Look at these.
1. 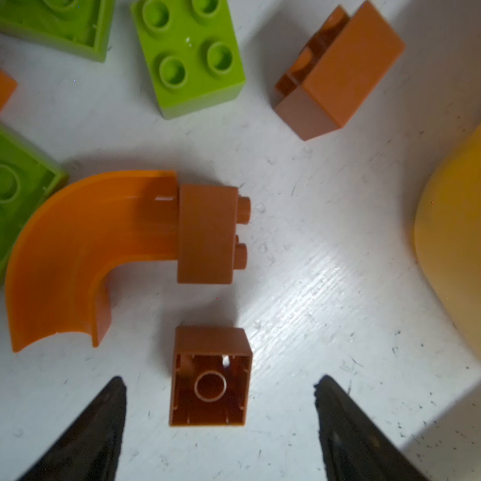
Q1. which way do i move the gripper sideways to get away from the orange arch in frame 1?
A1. right

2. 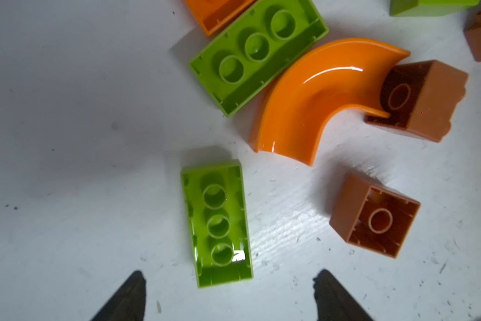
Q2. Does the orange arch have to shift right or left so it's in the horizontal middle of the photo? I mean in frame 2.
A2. left

